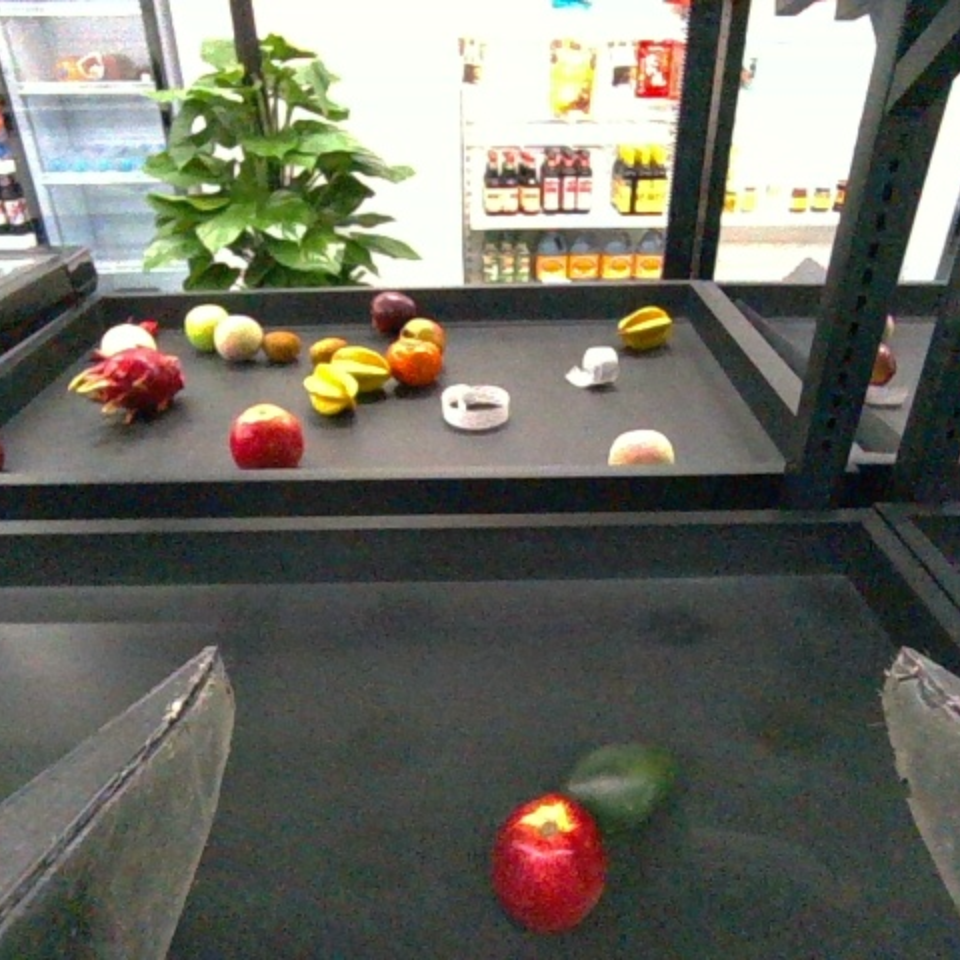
Operator: I'd like to know the vertical offset, gripper frame, from my fingers' line to the red apple.
A: 38 cm up
B: 38 cm down
Robot: B
Operator: Along the line the hand is pointing, how far ahead of the fingertips does the red apple lie?
A: 102 cm
B: 49 cm
C: 24 cm
Robot: C
Operator: How far left or right of the fingertips is the red apple?
A: 4 cm left
B: 4 cm right
Robot: B
